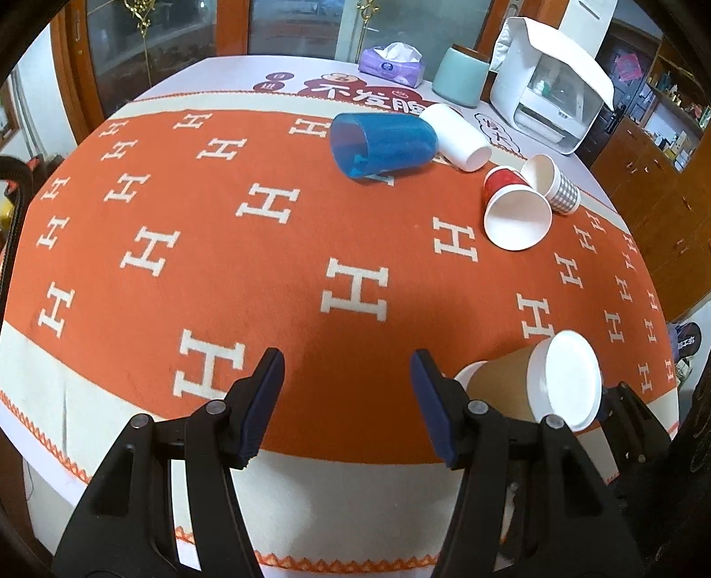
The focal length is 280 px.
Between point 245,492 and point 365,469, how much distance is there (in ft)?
0.242

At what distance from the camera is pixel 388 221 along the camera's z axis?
243 mm

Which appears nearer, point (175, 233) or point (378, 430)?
point (378, 430)

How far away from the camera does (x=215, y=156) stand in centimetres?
25.1

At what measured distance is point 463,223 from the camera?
10.43 inches

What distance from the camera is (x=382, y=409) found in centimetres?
16.3

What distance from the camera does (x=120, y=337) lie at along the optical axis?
0.144 meters

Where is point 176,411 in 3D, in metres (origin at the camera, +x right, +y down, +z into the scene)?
(-0.111, 0.078, 0.134)

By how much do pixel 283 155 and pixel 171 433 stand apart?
0.280 metres

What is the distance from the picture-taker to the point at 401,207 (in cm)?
25.6

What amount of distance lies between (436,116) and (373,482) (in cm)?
38.6

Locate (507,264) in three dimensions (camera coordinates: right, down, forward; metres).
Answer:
(0.154, -0.023, 0.249)

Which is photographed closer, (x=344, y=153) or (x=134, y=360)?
(x=134, y=360)

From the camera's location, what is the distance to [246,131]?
0.932 feet

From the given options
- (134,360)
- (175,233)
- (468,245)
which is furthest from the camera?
(468,245)

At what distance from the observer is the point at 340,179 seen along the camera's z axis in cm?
26.2

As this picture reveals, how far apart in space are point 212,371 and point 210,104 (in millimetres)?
402

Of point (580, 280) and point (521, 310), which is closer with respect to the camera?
point (521, 310)

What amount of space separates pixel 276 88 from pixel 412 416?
50.7 centimetres

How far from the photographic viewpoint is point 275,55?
533mm

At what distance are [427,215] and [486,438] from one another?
0.228m

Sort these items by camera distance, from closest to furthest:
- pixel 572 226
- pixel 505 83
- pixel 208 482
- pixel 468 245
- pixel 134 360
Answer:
pixel 208 482 → pixel 134 360 → pixel 468 245 → pixel 572 226 → pixel 505 83

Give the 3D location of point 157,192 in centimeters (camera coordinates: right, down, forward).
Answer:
(-19.9, -9.6, 21.4)
